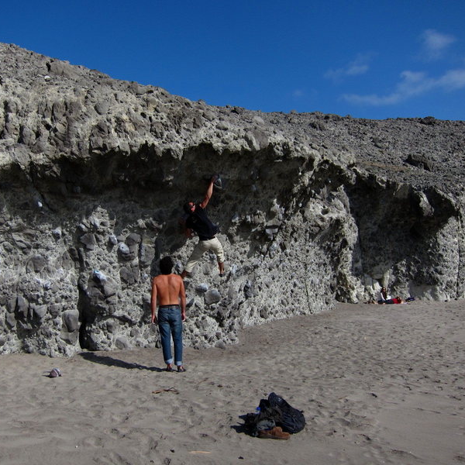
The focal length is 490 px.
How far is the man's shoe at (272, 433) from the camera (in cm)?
385.5
